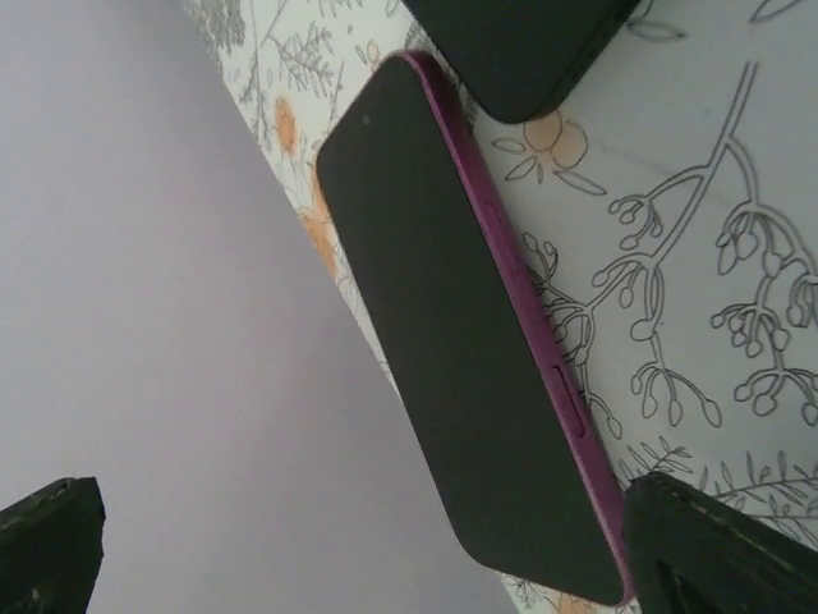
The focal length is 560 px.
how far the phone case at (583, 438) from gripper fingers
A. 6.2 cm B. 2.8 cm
A.

